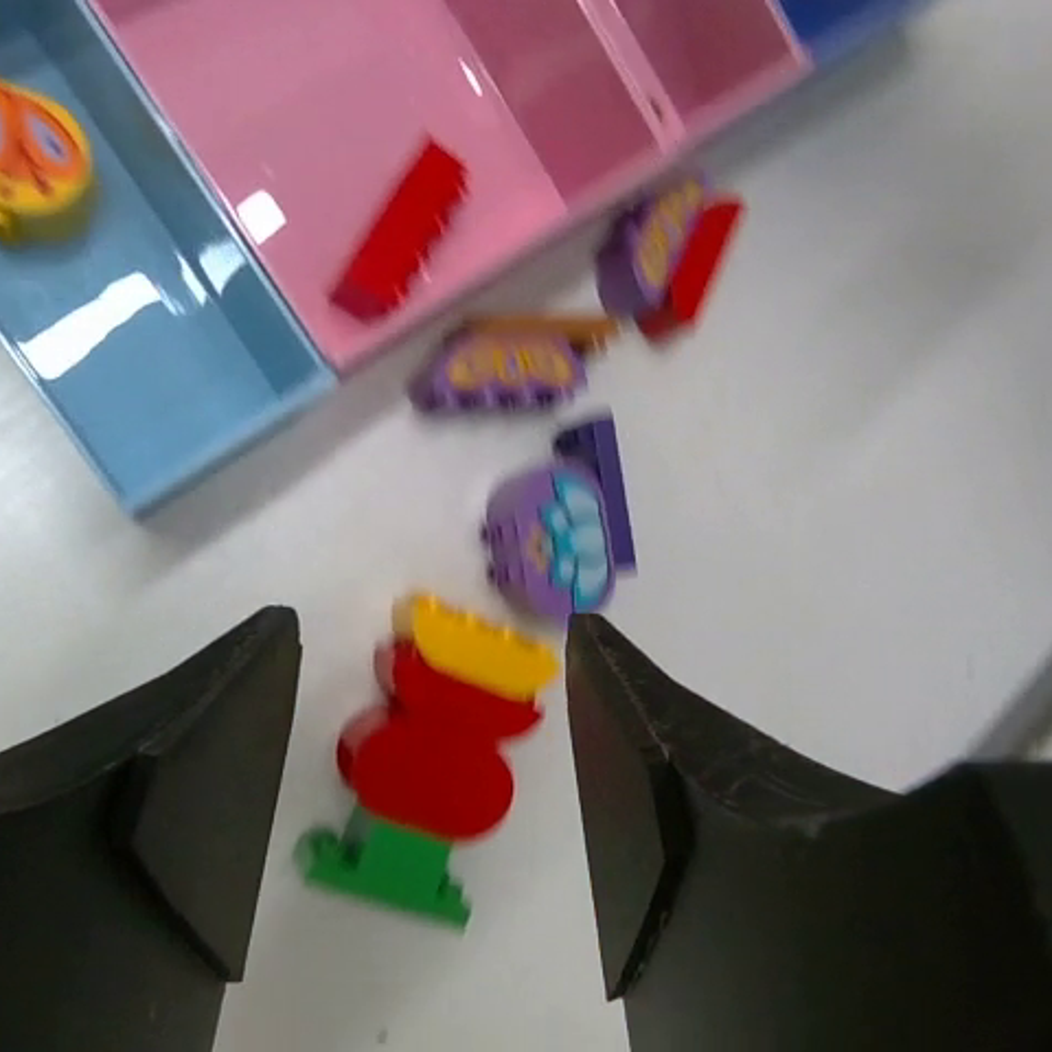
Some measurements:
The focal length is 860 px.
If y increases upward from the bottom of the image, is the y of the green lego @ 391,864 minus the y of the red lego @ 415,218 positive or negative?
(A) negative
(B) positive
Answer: A
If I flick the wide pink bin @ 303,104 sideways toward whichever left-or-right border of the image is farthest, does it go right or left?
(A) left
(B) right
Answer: B
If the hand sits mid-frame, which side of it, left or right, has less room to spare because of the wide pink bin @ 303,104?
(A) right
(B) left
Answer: B
